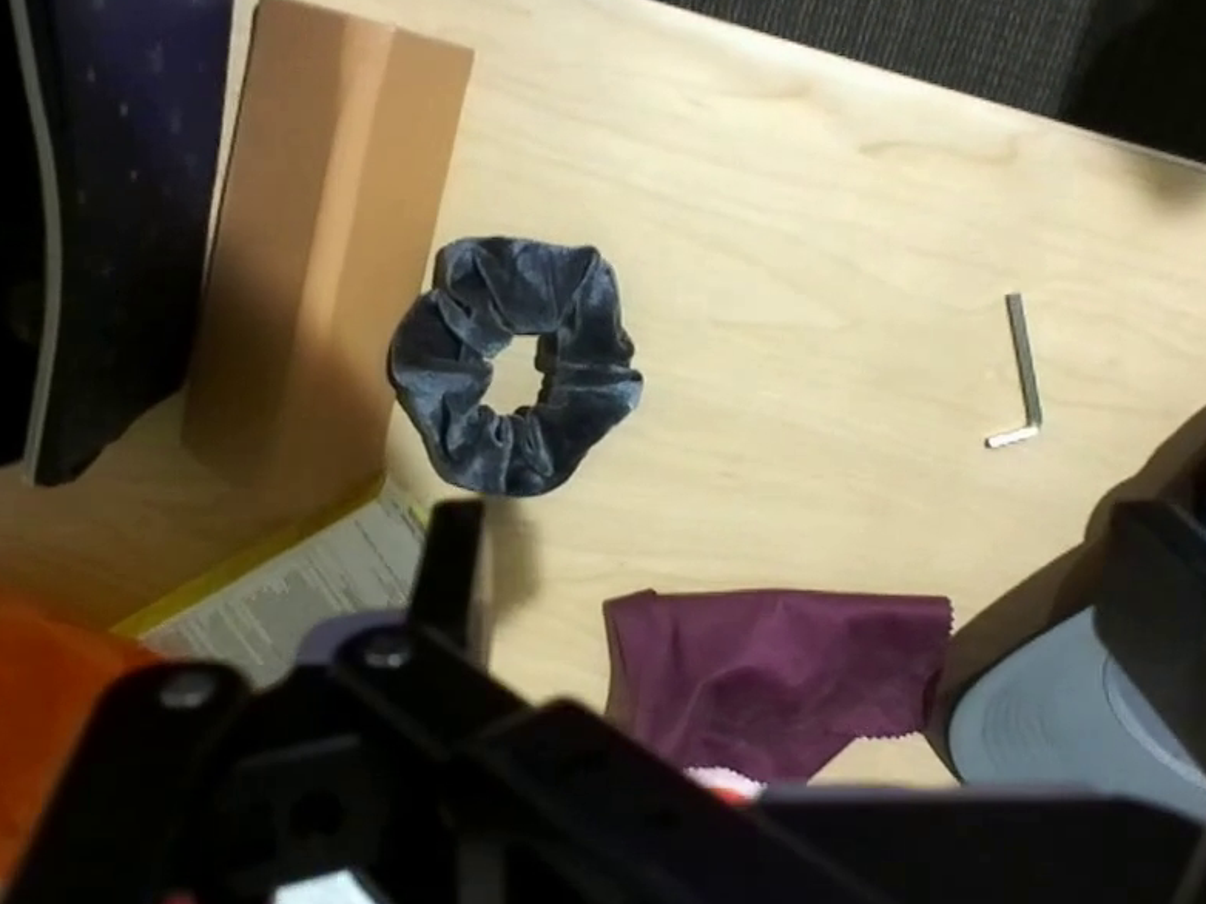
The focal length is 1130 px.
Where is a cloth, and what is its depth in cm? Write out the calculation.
Pixel: (765, 674)
Edge pixels: (611, 686), (935, 686)
Size in the image = 935 - 611 = 324 px
Real size ≈ 13.6 cm
Depth = focal length × real size / size in the image = 1130 × 13.6 / 324 = 47.4 cm
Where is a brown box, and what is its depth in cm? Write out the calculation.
Pixel: (355, 85)
Edge pixels: (265, 501), (368, 20)
Size in the image = √((368 - 265)² + (501 - 20)²) = 492 px
Real size ≈ 15.4 cm
Depth = focal length × real size / size in the image = 1130 × 15.4 / 492 = 35.4 cm
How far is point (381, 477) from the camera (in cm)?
42.8
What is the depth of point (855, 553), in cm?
46.1
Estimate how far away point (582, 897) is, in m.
0.08
